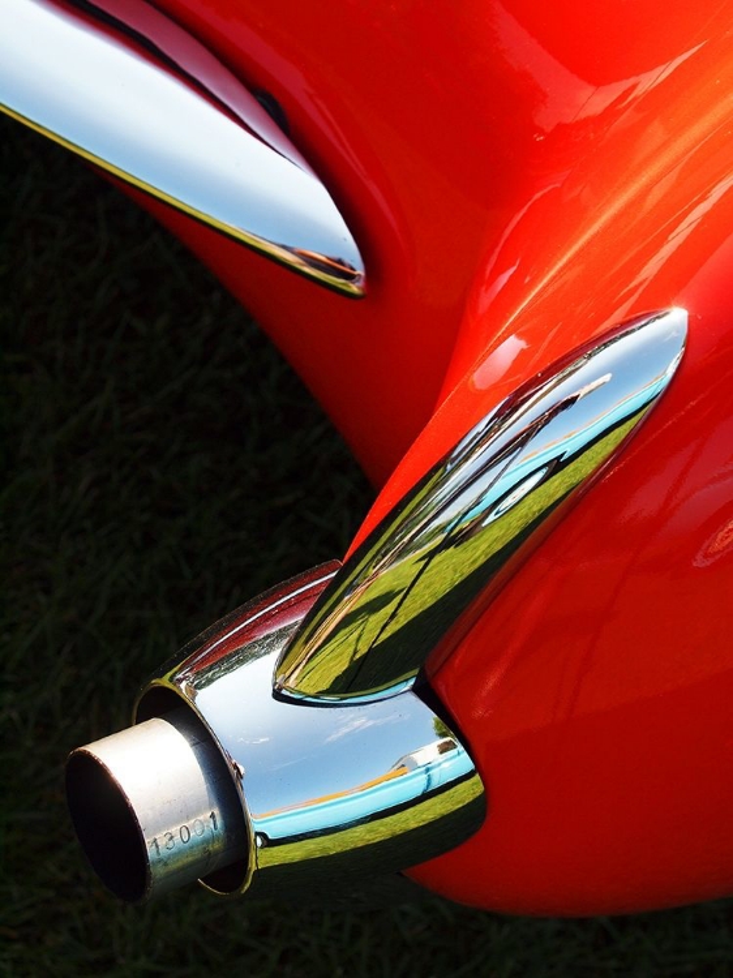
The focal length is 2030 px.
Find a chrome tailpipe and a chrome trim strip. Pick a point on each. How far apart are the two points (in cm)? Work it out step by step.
Chrome tailpipe: at (350, 664), depth ≈ 68.5 cm
Chrome trim strip: at (476, 517), depth ≈ 66.6 cm
Offset in the image plane ≈ 6.5 cm
Depth offset = 68.5 - 66.6 = 1.9 cm
Straight-line distance = √(offset in the image plane² + depth offset²) = √(6.5² + 1.9²) = 6.8 cm
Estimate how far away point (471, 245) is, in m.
0.790
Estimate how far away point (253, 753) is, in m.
0.688
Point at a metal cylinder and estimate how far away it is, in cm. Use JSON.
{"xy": [155, 806], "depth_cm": 69.5}
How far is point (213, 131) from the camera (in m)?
0.807
